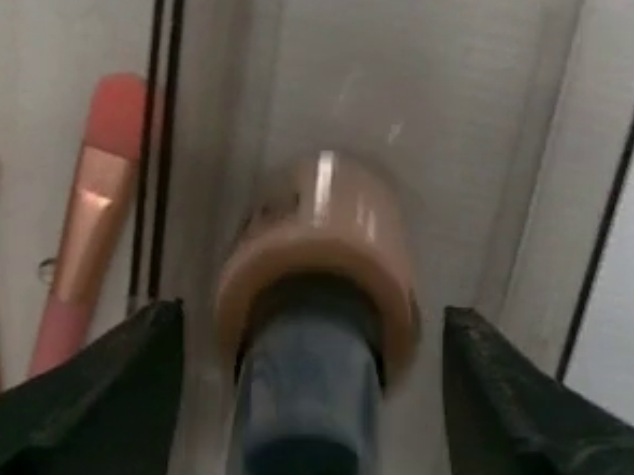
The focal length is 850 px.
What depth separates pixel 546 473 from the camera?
0.247ft

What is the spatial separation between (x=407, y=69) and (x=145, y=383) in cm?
10.4

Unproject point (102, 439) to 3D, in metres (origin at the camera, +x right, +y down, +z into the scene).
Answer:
(-0.025, 0.023, 0.097)

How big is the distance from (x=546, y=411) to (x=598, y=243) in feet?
0.384

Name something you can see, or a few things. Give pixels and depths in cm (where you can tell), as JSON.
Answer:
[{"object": "foundation bottle", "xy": [314, 295], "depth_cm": 13.3}, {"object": "acrylic box", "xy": [626, 112]}]

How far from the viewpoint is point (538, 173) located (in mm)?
197

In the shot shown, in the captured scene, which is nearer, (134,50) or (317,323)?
(317,323)

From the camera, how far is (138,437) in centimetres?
11.4

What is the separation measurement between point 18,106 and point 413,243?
0.332ft

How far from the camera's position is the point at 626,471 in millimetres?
75

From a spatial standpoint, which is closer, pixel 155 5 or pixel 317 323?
pixel 317 323

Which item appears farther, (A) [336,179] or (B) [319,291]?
(A) [336,179]

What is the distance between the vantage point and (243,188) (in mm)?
206

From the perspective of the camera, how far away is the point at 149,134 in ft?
0.652

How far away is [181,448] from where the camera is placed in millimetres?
236

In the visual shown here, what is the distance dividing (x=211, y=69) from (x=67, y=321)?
0.076 m

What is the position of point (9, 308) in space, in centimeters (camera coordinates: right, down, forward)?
(-8.1, 1.9, 22.5)

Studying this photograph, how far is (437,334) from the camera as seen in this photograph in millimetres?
215
